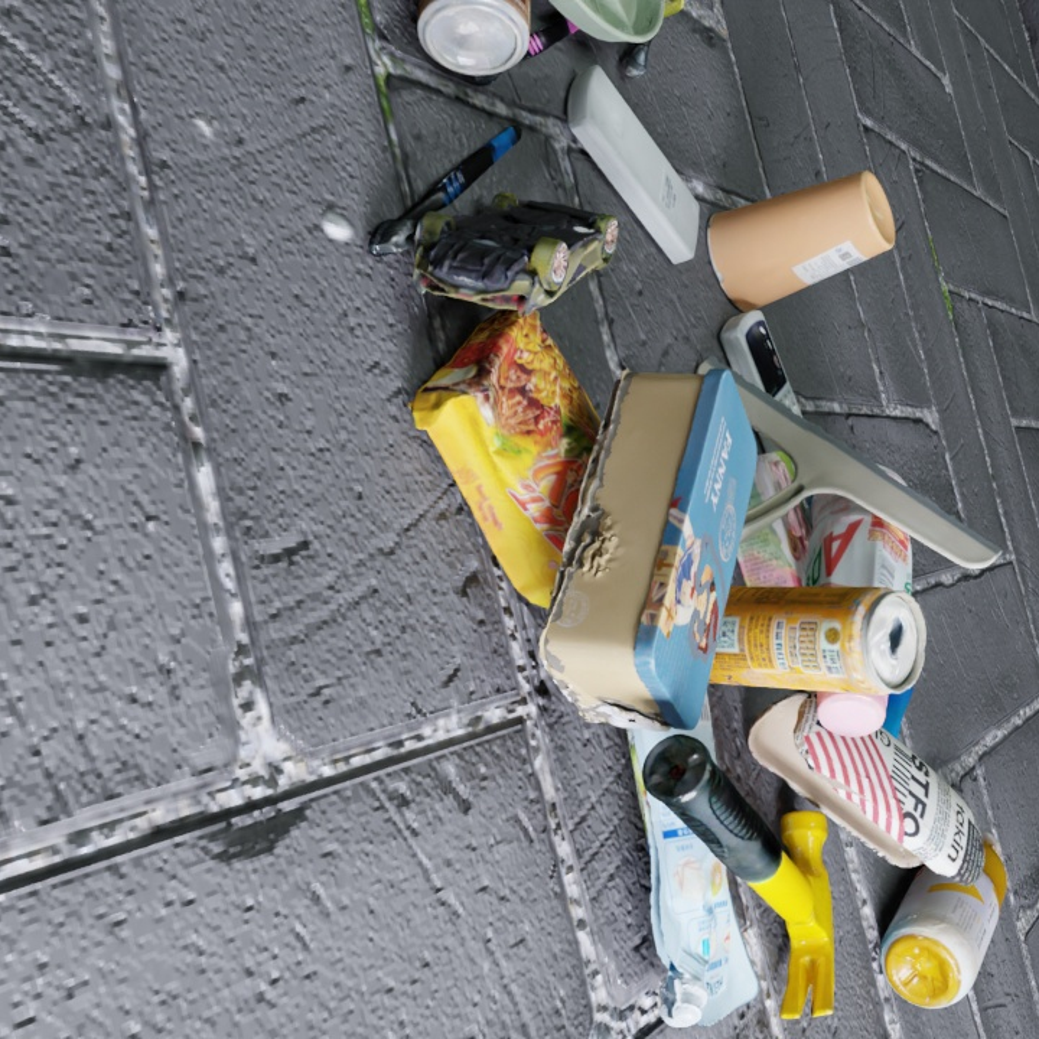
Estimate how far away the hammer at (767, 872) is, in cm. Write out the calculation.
Opposite edges: (667, 736), (832, 1013)
True span across the line of sight ≈ 17.1 cm
Span in the image = √((832 - 667)² + (1013 - 736)²) = 322 px
Focal length ≈ 1320 px
Depth = focal length × true span / span in the image = 1320 × 17.1 / 322 = 70.1 cm
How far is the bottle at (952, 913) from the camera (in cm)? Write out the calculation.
Opposite edges: (985, 838), (921, 1008)
True span across the line of sight ≈ 13.5 cm
Span in the image = √((985 - 921)² + (1008 - 838)²) = 182 px
Depth = focal length × true span / span in the image = 1320 × 13.5 / 182 = 97.9 cm
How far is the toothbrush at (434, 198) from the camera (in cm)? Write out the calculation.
Opposite edges: (369, 253), (519, 137)
True span across the line of sight ≈ 9.8 cm
Span in the image = √((519 - 369)² + (253 - 137)²) = 190 px
Depth = focal length × true span / span in the image = 1320 × 9.8 / 190 = 68.1 cm
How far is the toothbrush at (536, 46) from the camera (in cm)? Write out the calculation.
Opposite edges: (466, 79), (568, 21)
True span across the line of sight ≈ 7.1 cm
Span in the image = √((568 - 466)² + (79 - 21)²) = 117 px
Depth = focal length × true span / span in the image = 1320 × 7.1 / 117 = 80.1 cm
